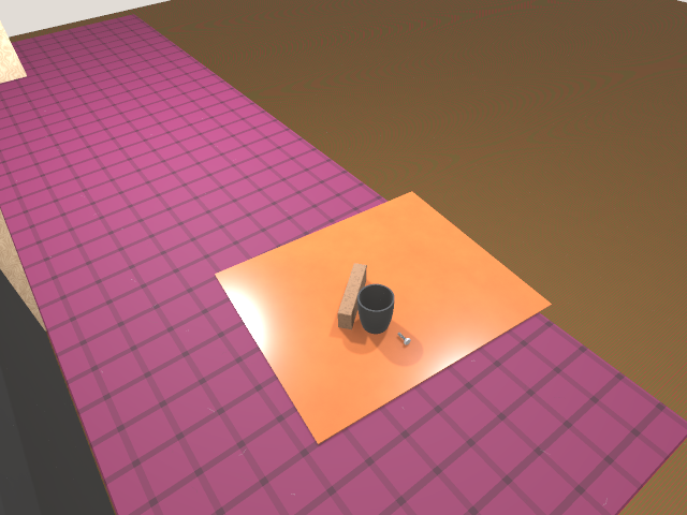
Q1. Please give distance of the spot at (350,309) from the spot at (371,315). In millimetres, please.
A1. 37

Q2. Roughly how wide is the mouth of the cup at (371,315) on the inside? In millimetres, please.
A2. 43

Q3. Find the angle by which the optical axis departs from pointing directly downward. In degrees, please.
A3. 46

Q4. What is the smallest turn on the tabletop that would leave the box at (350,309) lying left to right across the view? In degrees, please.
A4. 76

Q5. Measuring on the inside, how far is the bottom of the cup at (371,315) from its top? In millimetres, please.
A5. 50

